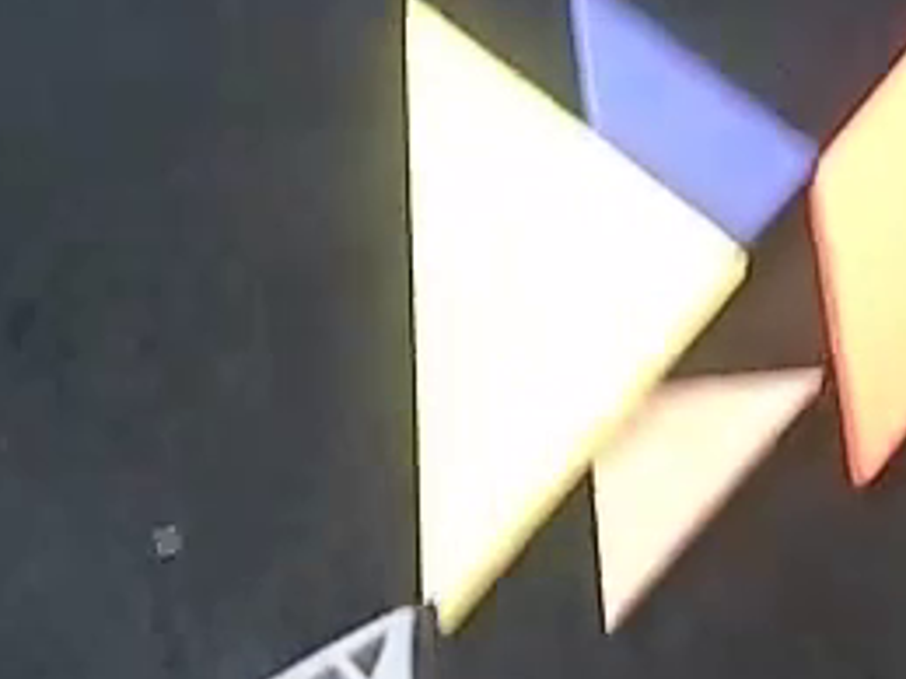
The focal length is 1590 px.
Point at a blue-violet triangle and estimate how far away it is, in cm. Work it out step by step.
Position in the image: (669, 110)
Endpoints: (572, 36), (789, 201)
Apparent span = sqrt((789 - 572)**2 + (201 - 36)**2) = 273 px
True span ~ 4.2 cm
Distance = focal length * true span / apparent span = 1590 * 4.2 / 273 = 24.5 cm
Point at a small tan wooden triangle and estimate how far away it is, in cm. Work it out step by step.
Position in the image: (676, 467)
Endpoints: (627, 423), (722, 506)
Apparent span = sqrt((722 - 627)**2 + (506 - 423)**2) = 126 px
True span ~ 1.8 cm
Distance = focal length * true span / apparent span = 1590 * 1.8 / 126 = 22.7 cm
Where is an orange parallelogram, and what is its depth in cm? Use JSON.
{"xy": [904, 239], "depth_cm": 23.7}
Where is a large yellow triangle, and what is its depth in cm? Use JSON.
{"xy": [522, 292], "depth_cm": 23.5}
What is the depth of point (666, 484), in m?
0.230
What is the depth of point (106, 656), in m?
0.226
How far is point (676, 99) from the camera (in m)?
0.241
